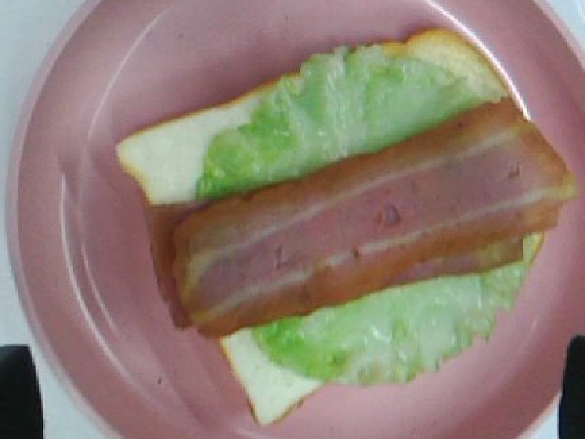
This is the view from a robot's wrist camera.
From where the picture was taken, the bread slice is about 21.4 cm away.
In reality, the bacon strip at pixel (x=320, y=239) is 4.4 cm wide.
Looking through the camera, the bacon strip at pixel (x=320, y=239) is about 21.8 cm away.
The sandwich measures 13.9 cm across.
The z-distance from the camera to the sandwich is 22.0 cm.
